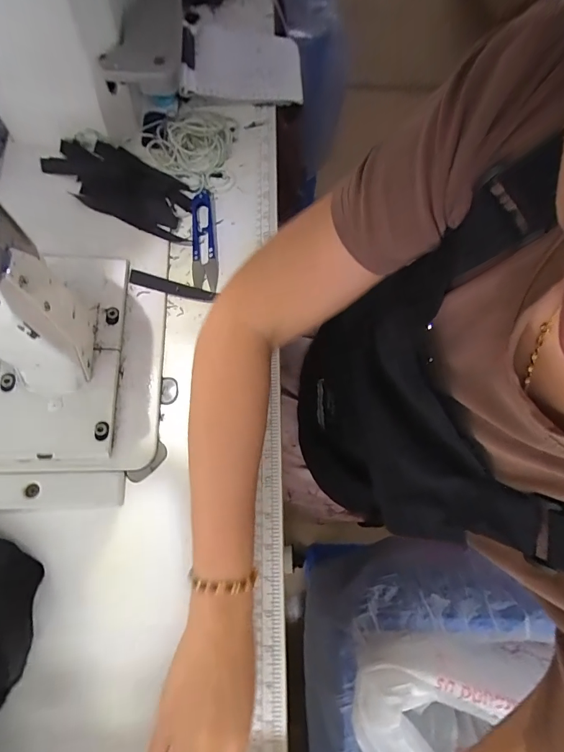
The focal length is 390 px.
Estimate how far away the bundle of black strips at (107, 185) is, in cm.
42.6
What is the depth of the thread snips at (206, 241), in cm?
42.8
